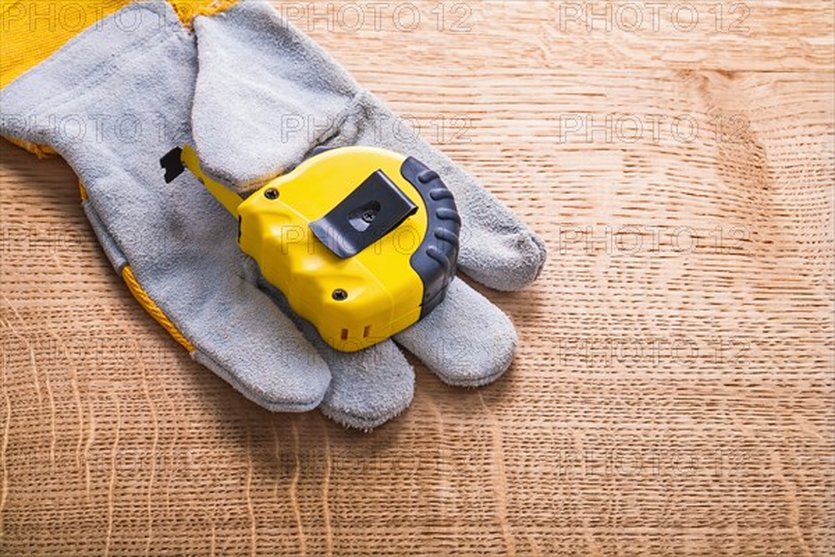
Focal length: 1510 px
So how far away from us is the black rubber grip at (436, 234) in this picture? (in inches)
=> Maybe 21.2in.
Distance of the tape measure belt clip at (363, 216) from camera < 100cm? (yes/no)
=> Yes.
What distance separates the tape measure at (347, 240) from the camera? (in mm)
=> Somewhere near 535mm.
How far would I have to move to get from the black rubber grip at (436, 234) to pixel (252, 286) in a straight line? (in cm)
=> roughly 7.3cm
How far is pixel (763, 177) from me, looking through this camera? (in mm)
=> Approximately 612mm.
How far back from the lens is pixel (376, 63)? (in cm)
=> Depth: 63.1cm.
